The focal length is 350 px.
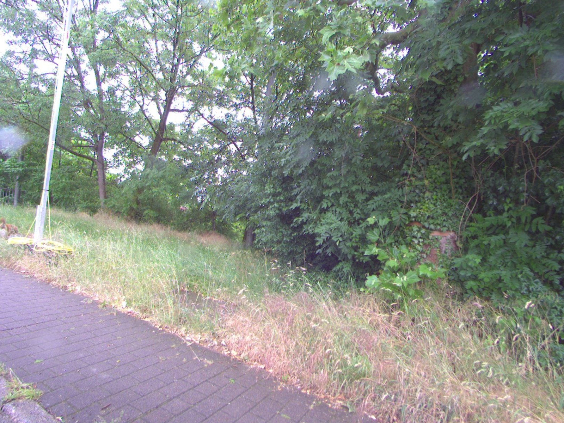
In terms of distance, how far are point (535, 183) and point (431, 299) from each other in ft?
5.61

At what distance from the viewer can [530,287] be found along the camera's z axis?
11.8 feet

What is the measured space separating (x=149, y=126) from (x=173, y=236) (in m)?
6.89

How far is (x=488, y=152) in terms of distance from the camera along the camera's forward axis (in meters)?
3.33

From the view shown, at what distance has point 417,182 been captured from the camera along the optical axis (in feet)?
14.4

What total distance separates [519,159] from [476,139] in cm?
61

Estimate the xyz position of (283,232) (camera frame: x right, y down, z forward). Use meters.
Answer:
(0.02, 0.34, 5.76)

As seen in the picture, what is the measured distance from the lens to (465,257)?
13.2 ft

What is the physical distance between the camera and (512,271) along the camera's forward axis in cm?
379

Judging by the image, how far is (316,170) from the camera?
212 inches

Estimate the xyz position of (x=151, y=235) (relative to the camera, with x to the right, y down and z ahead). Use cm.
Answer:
(-505, 89, 1311)

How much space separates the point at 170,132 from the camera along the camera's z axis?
16887mm

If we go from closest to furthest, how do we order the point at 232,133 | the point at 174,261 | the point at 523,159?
the point at 523,159 < the point at 232,133 < the point at 174,261

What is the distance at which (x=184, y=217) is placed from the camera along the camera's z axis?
15212mm

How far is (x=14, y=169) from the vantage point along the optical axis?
1589 cm

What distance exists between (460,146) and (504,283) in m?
1.54

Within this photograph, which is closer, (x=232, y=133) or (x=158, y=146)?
(x=232, y=133)

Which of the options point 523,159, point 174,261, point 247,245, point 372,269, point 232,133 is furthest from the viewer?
point 247,245

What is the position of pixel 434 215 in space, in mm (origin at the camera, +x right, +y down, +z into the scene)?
(1793, 46, 4212)

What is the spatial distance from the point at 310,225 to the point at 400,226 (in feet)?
3.82

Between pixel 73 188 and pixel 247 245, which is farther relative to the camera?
pixel 73 188

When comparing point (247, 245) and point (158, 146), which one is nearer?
point (247, 245)

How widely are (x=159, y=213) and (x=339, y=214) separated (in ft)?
44.4
